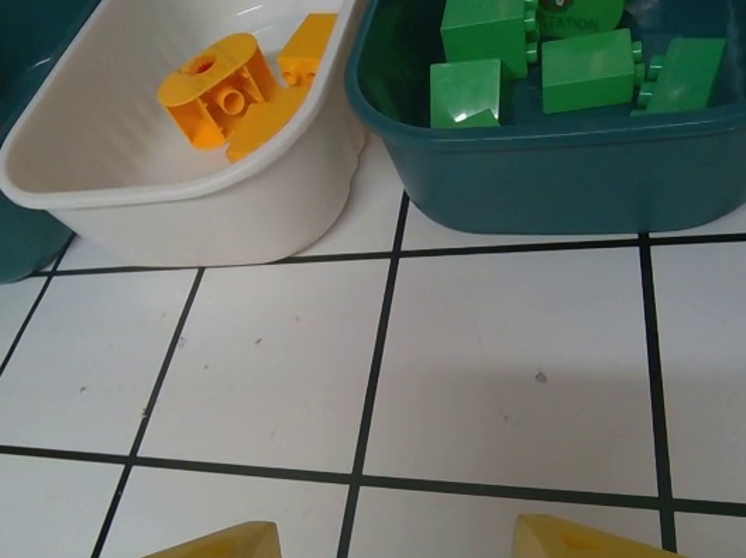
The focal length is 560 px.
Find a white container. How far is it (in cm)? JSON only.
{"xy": [95, 154], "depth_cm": 29.5}
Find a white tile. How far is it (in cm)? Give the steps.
Position in the image: (515, 379)
Endpoints: (384, 356), (647, 372)
Apparent size = √((647 - 384)² + (372 - 356)²) = 263 px
Physical size ≈ 9.4 cm
Depth = focal length · physical size / apparent size = 560 · 9.4 / 263 = 20.0 cm
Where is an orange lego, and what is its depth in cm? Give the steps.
Position in the image: (208, 95)
Endpoints: (178, 123), (264, 59)
Apparent size = √((264 - 178)² + (123 - 59)²) = 107 px
Physical size ≈ 5.9 cm
Depth = focal length · physical size / apparent size = 560 · 5.9 / 107 = 30.9 cm
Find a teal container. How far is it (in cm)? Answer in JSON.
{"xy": [584, 172], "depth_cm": 18.0}
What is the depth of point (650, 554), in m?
0.07
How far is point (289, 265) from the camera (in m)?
0.26
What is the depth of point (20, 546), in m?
0.22
